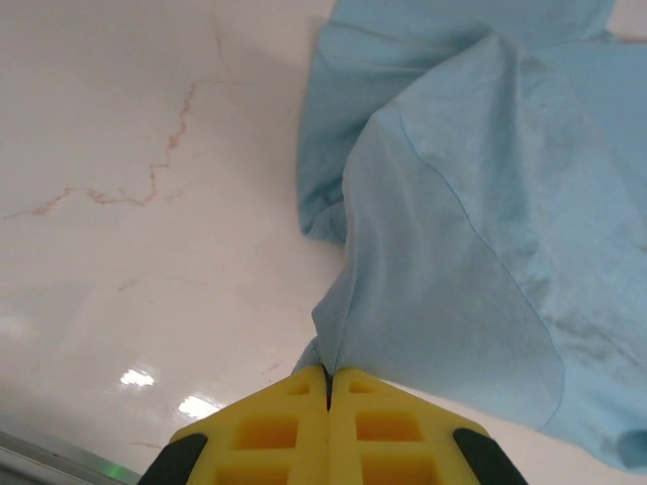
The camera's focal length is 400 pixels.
1. Pixel x=163, y=367 is less than 500 millimetres from camera, true?
Yes.
2. How far away does the cloth at pixel x=475, y=222 sit from the point where this was shot in millimeters?
259 millimetres.
3. Quick one: depth of pixel x=123, y=419 in millimeters?
244 millimetres.
4. the camera and pixel x=21, y=138 less than 500 millimetres apart?
Yes.
5. Give me the range from the camera to pixel x=90, y=289. Use millimeters.
244 millimetres.
6. What's the 3D distance pixel x=528, y=368 to the cloth at pixel x=475, y=222 in millimeters?
99 millimetres.
7. Pixel x=622, y=166 — depth in millimeters?
276 millimetres.
